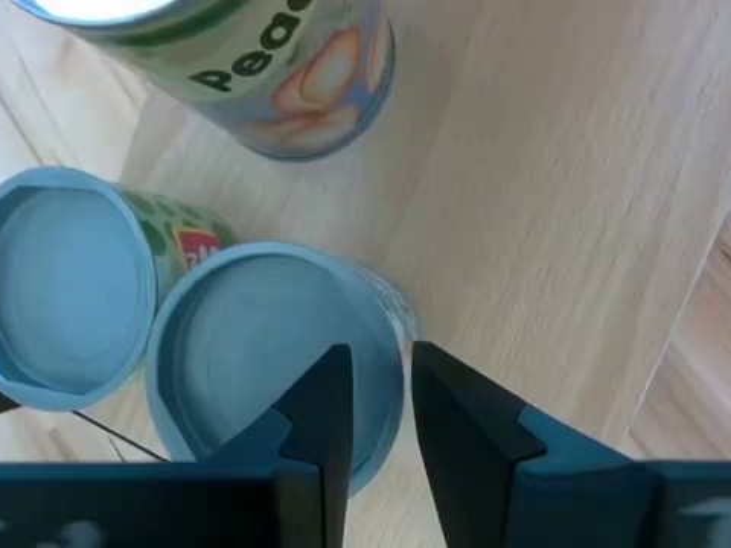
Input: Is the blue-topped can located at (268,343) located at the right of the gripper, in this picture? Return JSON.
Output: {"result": false}
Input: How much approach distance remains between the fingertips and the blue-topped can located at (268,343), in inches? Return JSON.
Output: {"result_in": 0.4}
